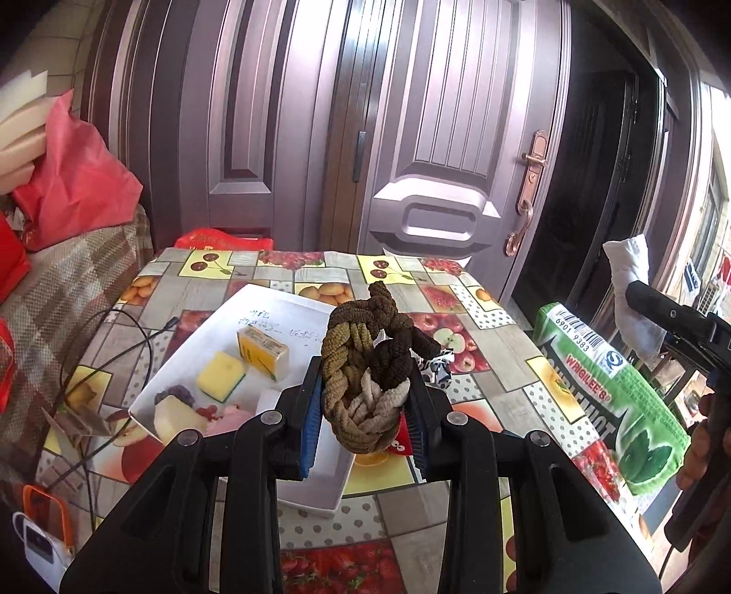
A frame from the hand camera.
Can you tell me whether the spot at (220,158) or the spot at (166,98) is closer to the camera?

The spot at (166,98)

I need to know: is the spot at (526,369) over 90 cm from the camera?

No

The spot at (340,348) or the spot at (239,266), farther from camera?

The spot at (239,266)

What distance separates the spot at (599,326) from the camera?

~126.5 cm

Work out how far the spot at (354,180) is from the camera's viewpoint.

~71.6 cm

I need the actual distance from the spot at (526,369) to the spot at (340,348), not the on-screen one.

~47.4 cm

